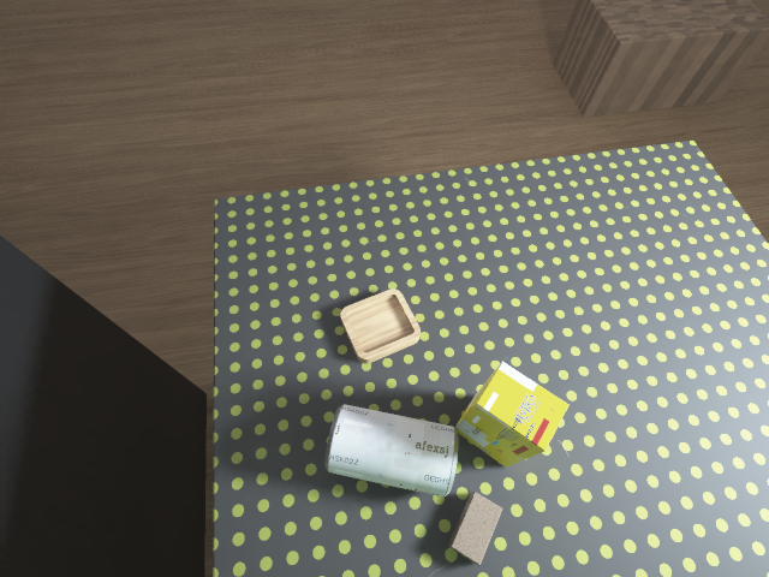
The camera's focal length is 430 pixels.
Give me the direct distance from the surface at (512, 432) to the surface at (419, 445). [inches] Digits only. 3.4
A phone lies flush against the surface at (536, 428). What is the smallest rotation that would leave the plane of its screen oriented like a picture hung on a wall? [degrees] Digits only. 90
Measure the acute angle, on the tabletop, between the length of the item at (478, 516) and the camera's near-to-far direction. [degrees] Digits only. 28
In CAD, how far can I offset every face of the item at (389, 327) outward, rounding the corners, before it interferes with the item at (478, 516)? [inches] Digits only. 6.7
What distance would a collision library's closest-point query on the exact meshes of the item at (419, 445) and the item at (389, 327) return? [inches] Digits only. 2.4
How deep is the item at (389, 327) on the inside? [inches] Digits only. 0.3
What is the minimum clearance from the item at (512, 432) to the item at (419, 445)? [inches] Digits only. 0.3
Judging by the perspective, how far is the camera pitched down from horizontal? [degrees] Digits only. 62
